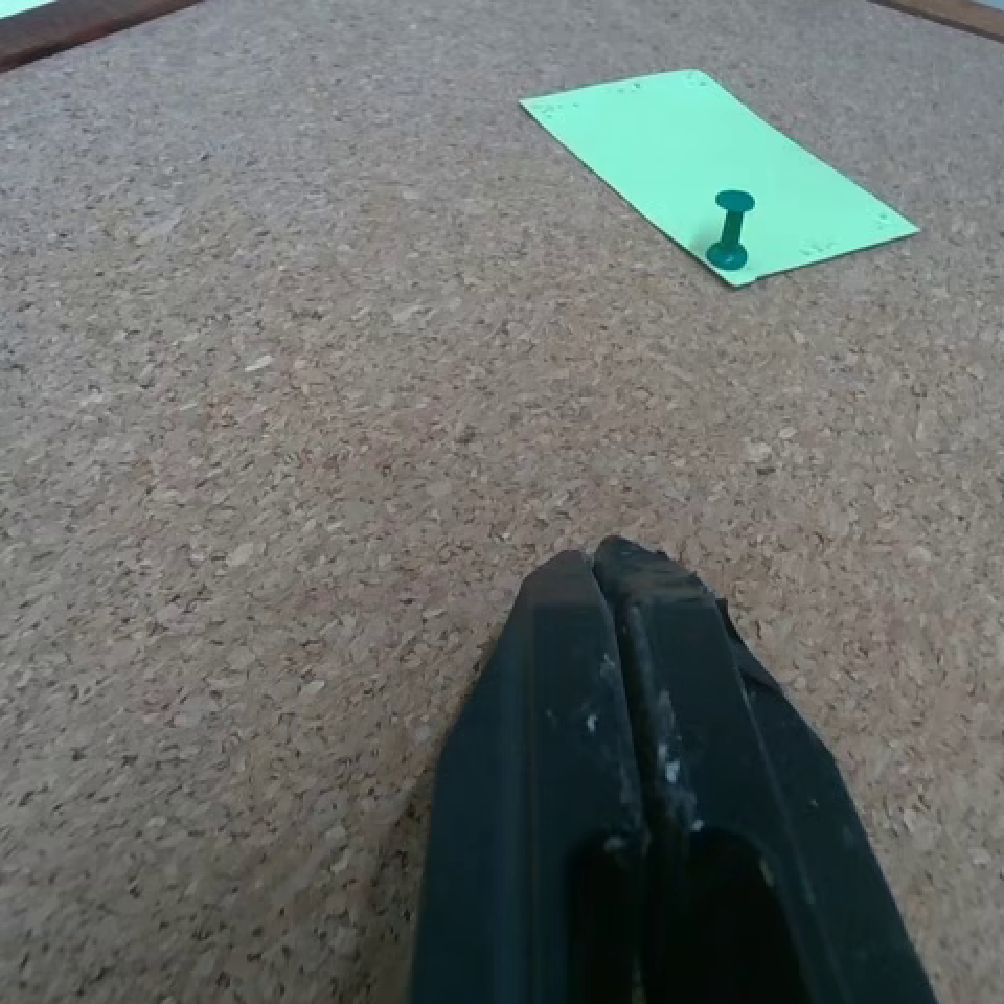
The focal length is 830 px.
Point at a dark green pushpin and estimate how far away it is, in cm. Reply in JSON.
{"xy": [728, 226], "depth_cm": 14.9}
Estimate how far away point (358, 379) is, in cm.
12.7
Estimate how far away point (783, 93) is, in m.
0.203
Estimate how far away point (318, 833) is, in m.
0.086
